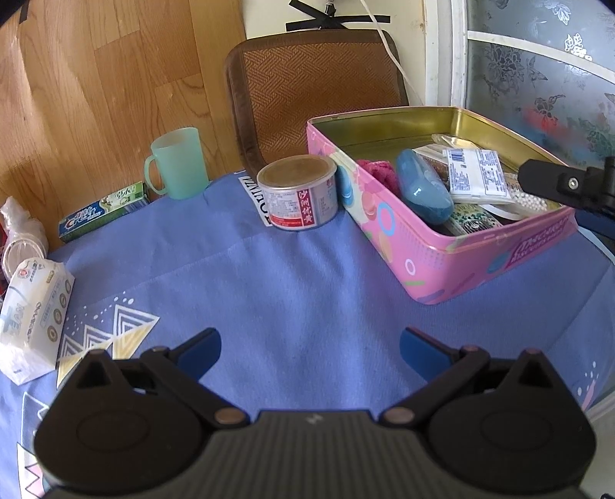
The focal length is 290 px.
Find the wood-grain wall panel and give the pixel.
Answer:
(96,77)

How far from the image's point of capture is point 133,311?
0.784 feet

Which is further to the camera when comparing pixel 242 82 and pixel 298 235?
pixel 242 82

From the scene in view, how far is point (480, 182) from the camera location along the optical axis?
26.5 centimetres

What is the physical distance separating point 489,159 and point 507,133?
0.457 ft

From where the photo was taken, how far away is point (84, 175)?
388 millimetres

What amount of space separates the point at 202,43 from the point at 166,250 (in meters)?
0.355

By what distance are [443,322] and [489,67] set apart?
1.881 ft

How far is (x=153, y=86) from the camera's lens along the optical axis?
1.178 ft

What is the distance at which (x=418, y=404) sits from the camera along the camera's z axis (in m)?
0.062

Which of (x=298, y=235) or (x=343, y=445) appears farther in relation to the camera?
(x=298, y=235)

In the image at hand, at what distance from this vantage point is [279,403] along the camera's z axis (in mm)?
173

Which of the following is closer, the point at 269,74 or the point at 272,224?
the point at 272,224

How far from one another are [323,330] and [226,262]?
0.410ft

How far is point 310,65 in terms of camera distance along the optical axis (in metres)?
0.419

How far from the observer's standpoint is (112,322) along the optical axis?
23.0cm

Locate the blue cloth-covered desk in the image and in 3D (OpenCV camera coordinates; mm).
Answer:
(308, 276), at (-6, 12, 250)

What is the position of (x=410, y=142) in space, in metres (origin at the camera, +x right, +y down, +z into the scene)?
(0.158, -0.199, 0.424)

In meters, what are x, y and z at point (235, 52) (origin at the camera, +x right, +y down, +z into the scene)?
(-0.134, -0.354, 0.371)
